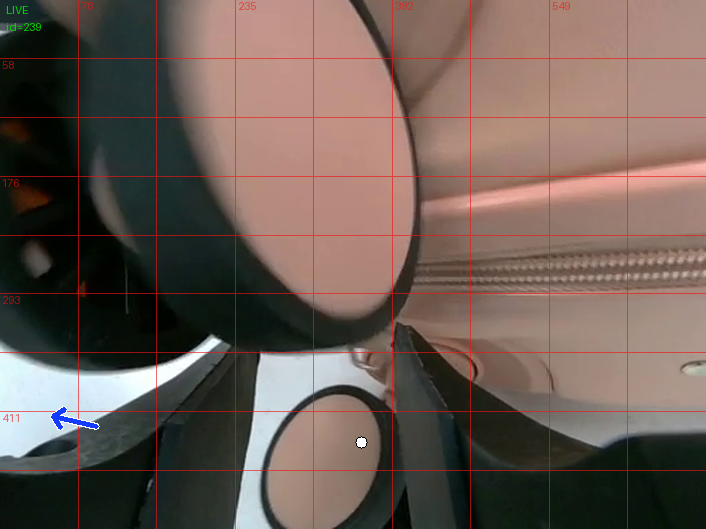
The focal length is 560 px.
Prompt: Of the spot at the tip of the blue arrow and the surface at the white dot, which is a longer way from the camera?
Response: the spot at the tip of the blue arrow

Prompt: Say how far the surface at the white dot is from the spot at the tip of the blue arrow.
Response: around 8.2 inches

